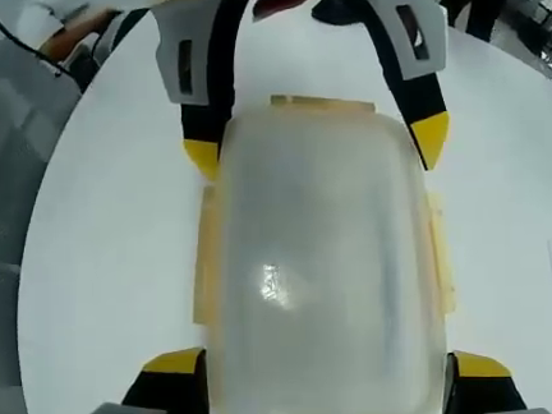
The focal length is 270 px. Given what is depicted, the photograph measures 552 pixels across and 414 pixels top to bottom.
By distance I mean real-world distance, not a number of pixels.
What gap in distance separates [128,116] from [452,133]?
13.43 inches

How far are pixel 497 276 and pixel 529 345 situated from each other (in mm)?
84

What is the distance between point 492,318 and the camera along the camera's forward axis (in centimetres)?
15.4

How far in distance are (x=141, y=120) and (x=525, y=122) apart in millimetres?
506

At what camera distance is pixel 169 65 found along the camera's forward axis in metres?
0.104

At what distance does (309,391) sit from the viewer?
0.110 m

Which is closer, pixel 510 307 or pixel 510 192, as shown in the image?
pixel 510 307

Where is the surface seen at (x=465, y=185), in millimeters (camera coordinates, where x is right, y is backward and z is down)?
(175, -205, -22)

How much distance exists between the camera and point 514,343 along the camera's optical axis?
141 millimetres

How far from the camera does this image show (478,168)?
215mm

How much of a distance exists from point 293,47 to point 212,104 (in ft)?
0.728

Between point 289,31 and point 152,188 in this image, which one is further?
point 289,31

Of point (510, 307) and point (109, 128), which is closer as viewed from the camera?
point (510, 307)

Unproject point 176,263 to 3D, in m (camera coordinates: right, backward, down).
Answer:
(-0.072, -0.180, 0.039)

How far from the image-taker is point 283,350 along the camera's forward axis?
117 millimetres

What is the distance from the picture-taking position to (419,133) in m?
0.111

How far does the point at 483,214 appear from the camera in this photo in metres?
0.193

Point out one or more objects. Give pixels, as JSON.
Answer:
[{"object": "container", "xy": [321, 280]}]
